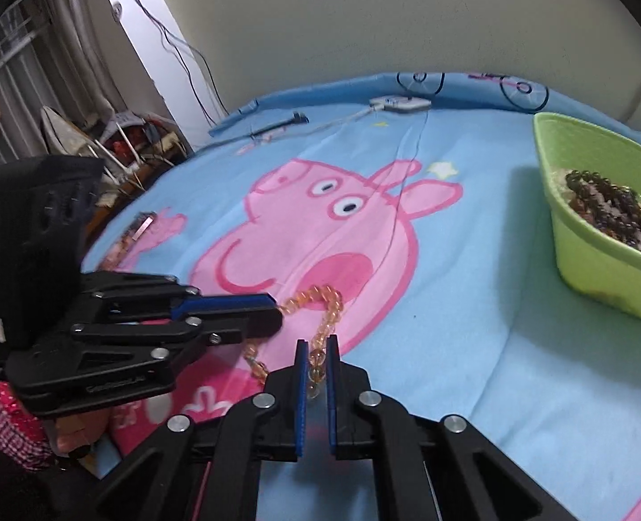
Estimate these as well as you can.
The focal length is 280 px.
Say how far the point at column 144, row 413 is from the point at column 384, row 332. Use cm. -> 16.3 cm
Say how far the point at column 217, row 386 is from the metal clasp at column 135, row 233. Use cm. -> 31.6 cm
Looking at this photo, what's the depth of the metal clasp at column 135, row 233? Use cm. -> 33.8 cm
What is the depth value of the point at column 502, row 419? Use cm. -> 7.9 cm
